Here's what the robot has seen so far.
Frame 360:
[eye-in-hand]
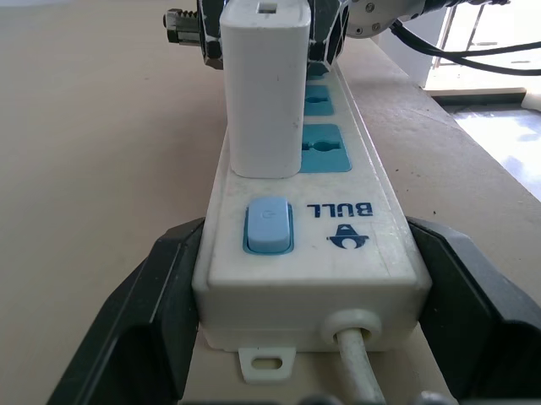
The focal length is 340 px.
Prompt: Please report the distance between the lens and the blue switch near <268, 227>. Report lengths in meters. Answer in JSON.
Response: {"estimate_m": 0.086}

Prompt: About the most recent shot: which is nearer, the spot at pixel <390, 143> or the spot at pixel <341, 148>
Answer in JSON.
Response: {"estimate": "spot at pixel <341, 148>"}

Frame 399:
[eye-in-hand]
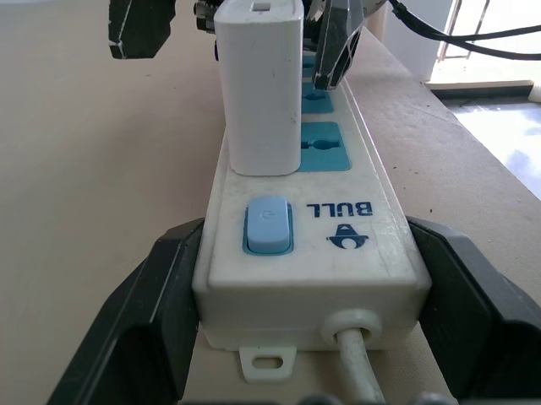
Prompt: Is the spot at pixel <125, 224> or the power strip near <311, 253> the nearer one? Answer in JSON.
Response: {"estimate": "power strip near <311, 253>"}

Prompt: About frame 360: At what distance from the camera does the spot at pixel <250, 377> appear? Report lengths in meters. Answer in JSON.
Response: {"estimate_m": 0.089}

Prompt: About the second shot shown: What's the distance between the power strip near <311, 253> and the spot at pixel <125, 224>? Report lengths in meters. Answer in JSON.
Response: {"estimate_m": 0.088}

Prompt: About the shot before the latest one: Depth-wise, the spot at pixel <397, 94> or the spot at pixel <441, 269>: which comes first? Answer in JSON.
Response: {"estimate": "spot at pixel <441, 269>"}

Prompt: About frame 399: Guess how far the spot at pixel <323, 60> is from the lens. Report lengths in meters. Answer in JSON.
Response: {"estimate_m": 0.106}

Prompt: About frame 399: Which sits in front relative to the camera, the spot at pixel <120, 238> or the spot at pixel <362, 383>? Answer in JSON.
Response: {"estimate": "spot at pixel <362, 383>"}

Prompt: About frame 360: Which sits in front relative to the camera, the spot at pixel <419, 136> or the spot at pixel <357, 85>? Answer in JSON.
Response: {"estimate": "spot at pixel <419, 136>"}

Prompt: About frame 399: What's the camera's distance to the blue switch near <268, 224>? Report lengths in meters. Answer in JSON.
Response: {"estimate_m": 0.087}

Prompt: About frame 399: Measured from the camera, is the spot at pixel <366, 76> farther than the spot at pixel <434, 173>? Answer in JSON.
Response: {"estimate": true}

